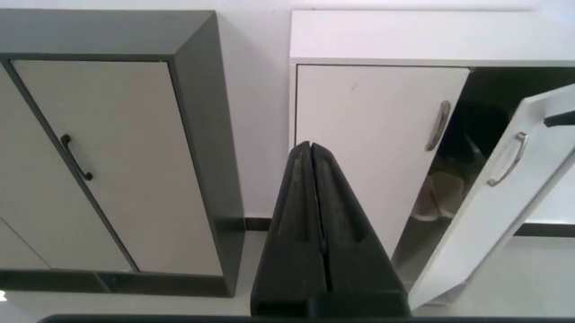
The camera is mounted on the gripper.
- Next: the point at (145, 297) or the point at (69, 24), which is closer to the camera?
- the point at (69, 24)
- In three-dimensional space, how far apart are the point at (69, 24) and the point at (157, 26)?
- 16 cm
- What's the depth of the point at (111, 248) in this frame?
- 70 cm
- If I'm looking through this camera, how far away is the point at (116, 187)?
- 55 cm
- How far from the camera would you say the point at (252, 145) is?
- 79 cm
